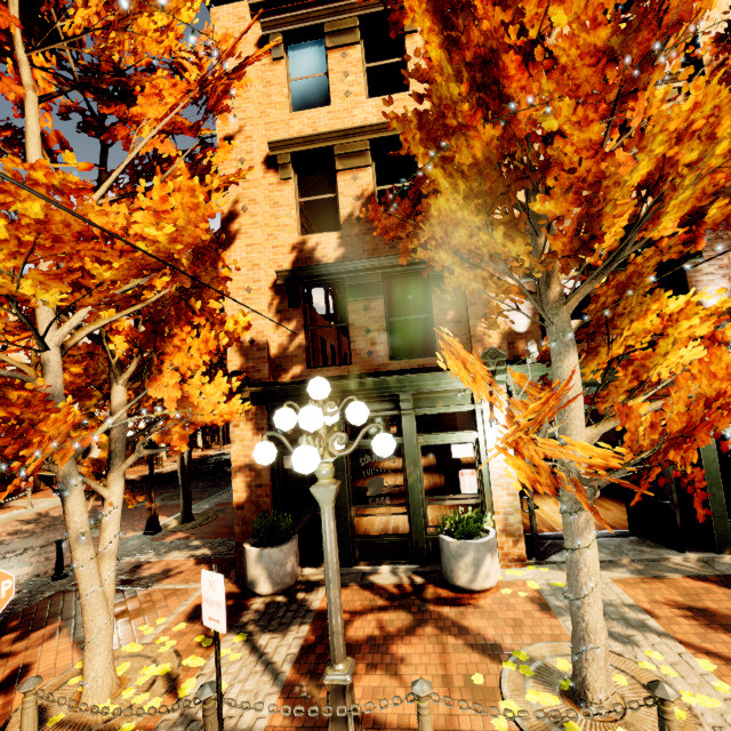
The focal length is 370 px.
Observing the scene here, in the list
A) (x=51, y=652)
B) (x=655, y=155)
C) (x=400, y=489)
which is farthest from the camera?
(x=400, y=489)

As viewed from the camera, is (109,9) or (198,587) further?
(198,587)

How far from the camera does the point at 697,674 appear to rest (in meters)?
4.18

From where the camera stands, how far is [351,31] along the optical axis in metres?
8.41

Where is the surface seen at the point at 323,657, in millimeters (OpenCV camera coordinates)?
(-573, 4008, 5020)

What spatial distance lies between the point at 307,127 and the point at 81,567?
9122 mm

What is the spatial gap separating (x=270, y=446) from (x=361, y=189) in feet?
21.3

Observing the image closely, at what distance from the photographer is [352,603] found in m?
6.29

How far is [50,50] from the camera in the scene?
5141 millimetres

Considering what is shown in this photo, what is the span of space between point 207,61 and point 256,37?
2.13 m

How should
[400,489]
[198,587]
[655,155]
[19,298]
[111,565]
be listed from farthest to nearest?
[400,489]
[198,587]
[111,565]
[19,298]
[655,155]

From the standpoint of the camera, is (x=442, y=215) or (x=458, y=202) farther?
(x=442, y=215)

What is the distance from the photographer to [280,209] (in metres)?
8.34

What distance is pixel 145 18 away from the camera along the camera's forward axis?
5352 mm

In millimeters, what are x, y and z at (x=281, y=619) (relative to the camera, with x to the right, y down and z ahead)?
(-1365, 4131, 5941)

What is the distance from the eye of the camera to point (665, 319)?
12.7 ft

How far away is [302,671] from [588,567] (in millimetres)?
3814

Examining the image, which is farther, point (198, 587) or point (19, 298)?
point (198, 587)

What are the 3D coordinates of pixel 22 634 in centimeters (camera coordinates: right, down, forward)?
(-583, 457, 621)

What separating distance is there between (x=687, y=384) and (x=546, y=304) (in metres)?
1.80

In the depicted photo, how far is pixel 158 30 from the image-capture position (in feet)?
18.6

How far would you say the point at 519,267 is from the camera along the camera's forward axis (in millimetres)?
3361

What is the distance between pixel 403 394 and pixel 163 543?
8.01 meters
